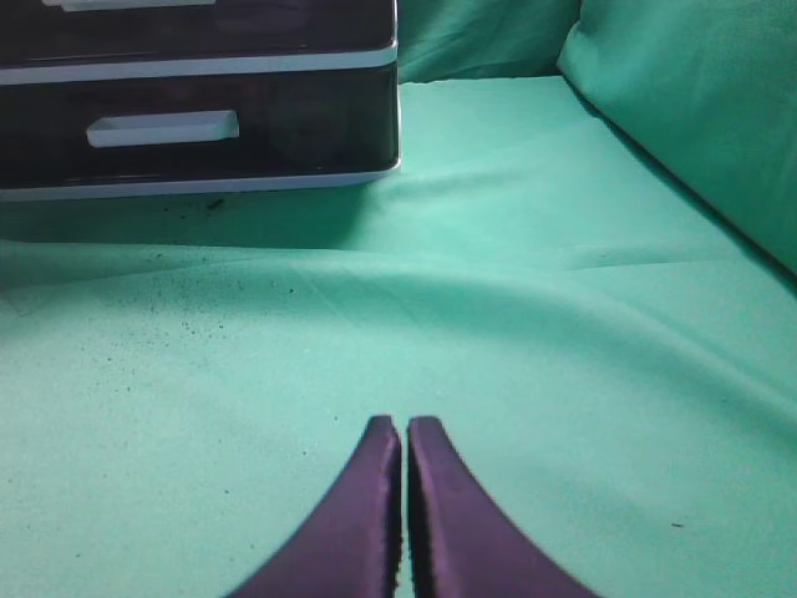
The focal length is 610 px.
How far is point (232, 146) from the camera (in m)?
0.432
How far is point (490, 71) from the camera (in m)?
0.619
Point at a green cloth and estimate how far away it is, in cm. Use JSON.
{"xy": [529, 289], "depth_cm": 35.9}
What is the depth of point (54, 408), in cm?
31.2
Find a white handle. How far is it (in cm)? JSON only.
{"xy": [183, 127], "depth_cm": 40.9}
